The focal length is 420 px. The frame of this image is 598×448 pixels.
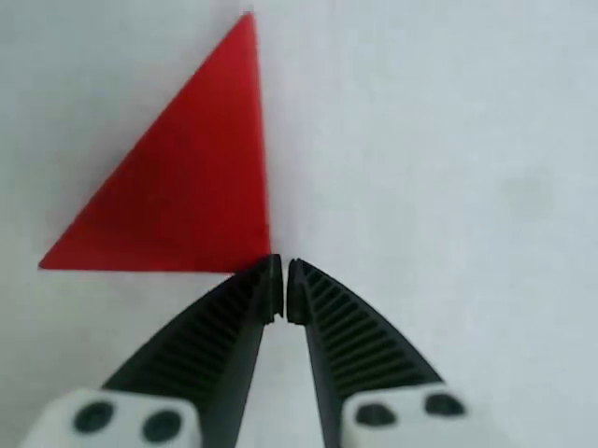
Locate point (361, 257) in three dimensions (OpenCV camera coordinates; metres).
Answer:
(0.016, 0.010, 0.130)

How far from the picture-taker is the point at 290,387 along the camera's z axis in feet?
0.526

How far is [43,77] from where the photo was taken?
110 mm

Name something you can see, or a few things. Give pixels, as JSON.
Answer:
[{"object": "red triangle", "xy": [182, 182]}]

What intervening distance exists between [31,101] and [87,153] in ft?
0.061

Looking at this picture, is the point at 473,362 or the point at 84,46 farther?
the point at 473,362

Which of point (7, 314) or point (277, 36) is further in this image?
point (7, 314)

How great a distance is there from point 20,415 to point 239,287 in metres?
0.138

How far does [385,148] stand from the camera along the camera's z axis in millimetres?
116

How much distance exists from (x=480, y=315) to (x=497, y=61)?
0.255 ft

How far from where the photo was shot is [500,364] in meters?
0.147

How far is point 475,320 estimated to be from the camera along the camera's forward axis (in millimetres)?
139

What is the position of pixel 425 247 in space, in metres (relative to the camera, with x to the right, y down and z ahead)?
(0.035, 0.007, 0.127)

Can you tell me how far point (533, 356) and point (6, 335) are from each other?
188 millimetres

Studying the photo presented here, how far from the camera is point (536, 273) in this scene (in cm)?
13.1

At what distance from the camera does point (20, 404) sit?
173 millimetres

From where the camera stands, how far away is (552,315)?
138 millimetres
